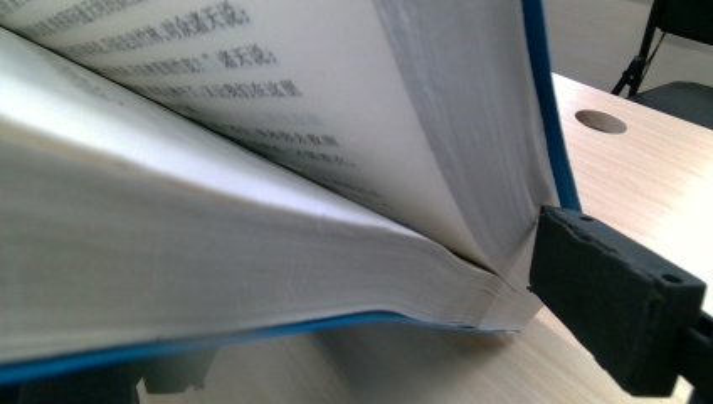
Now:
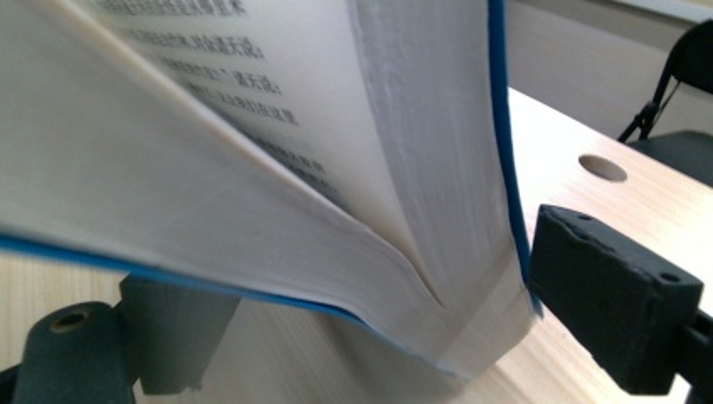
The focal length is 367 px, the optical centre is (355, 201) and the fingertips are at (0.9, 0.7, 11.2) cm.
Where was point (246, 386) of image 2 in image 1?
[256, 381]
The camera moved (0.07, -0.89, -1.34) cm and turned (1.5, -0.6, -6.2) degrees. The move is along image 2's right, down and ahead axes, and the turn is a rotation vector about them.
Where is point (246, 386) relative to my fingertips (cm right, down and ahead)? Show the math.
Same point in image 1: (256, 381)
Lens distortion: small
With the camera's turn undone = (256, 381) rotated by (-1.5, 0.6, 6.2) degrees = (239, 381)
Parallax in x = 239 − 246 = -7 px, too small to triangulate
Estimated depth ≈ 17.9 cm
Right of the camera = (x − centre x) × depth / focal length = (246 − 355) × 17.9 / 367 = -5.3 cm
Down from the camera = (y − centre y) × depth / focal length = (386 − 201) × 17.9 / 367 = 9.0 cm
Offset = (right, down, depth) − fingertips = (-5.3, 9.0, 17.9) − (0.9, 0.7, 11.2) = (-6.2, 8.3, 6.7) cm
Is that point where the fingertips would close? no
